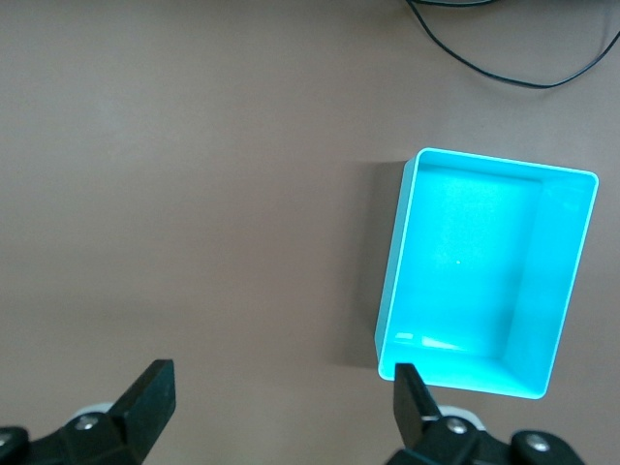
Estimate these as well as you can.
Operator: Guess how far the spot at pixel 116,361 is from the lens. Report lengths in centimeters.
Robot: 62.4 centimeters
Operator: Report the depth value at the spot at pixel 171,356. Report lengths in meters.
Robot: 0.623 meters
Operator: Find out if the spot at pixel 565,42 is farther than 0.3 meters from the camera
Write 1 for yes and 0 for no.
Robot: 1
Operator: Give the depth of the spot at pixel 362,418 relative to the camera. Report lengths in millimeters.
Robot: 637 millimeters
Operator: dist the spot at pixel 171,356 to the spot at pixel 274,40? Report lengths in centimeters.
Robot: 52.7 centimeters
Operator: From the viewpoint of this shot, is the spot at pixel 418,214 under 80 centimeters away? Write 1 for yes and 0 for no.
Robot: 1
